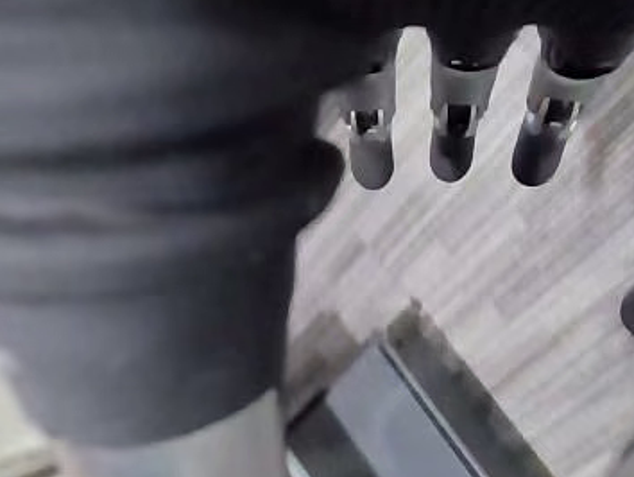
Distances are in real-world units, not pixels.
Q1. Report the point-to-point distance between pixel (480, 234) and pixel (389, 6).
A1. It comes to 24 inches.

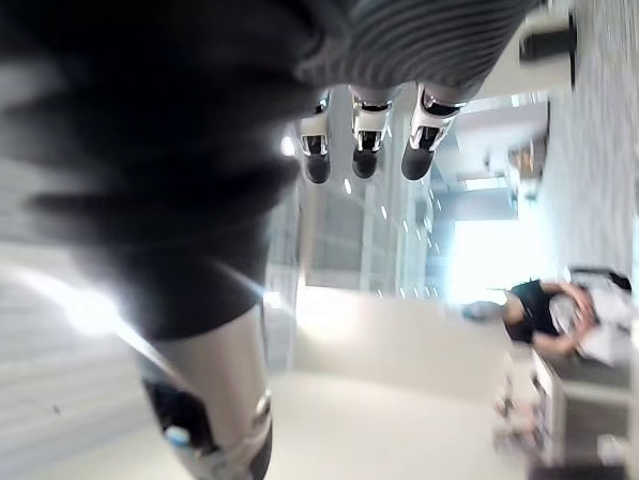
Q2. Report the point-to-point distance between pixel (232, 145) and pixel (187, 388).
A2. It comes to 2 inches.

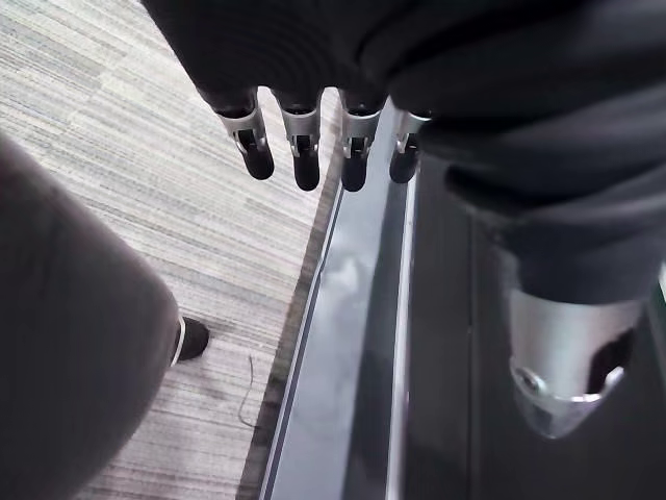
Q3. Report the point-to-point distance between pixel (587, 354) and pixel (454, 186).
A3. It comes to 2 inches.

